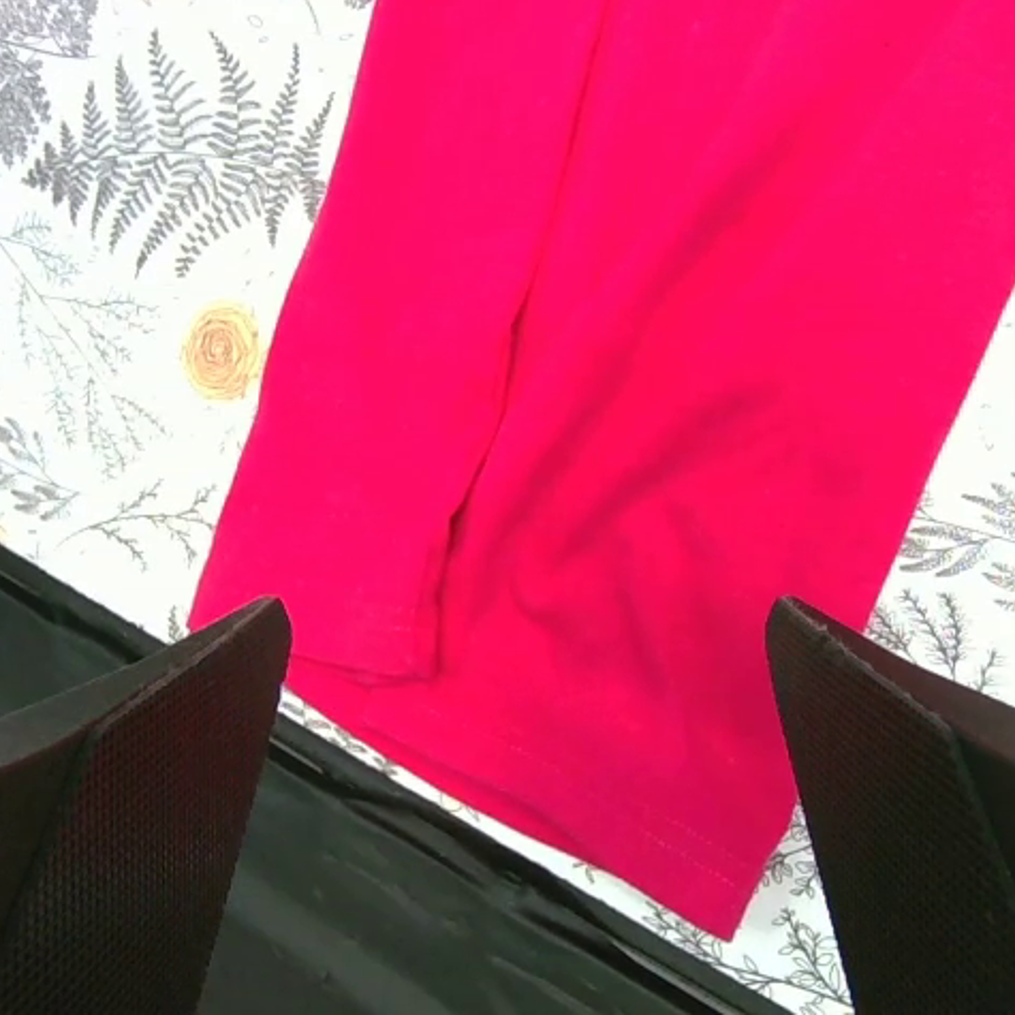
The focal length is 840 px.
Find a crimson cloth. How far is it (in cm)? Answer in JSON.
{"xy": [652, 287], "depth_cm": 25.2}
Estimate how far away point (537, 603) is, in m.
0.27
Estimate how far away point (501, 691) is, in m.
0.27
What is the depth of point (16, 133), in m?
0.36
